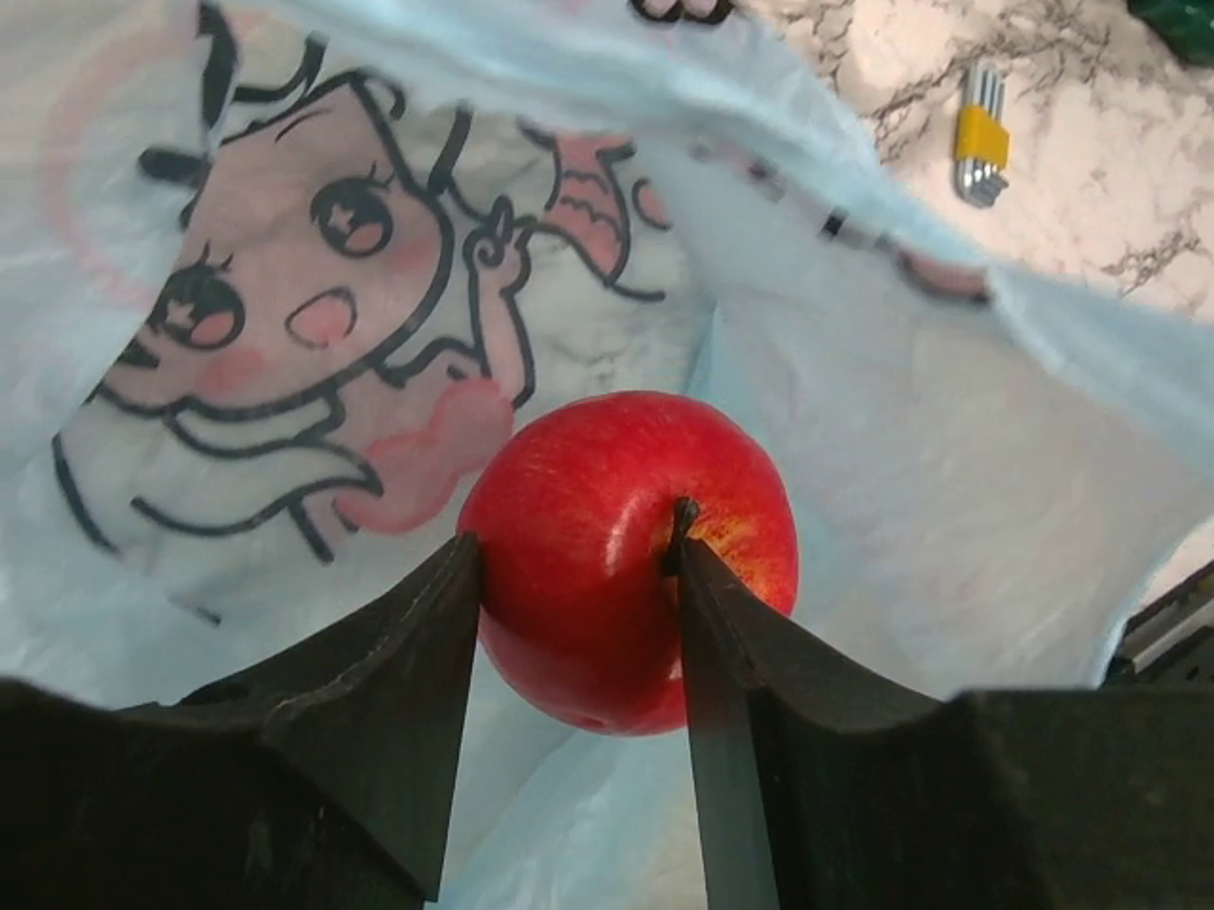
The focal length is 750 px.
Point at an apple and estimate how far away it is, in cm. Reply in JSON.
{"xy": [571, 510], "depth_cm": 13.9}
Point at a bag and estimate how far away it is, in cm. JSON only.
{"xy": [323, 245], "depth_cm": 21.9}
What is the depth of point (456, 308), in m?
0.237
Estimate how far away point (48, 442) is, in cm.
19.2
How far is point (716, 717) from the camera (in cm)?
9.5
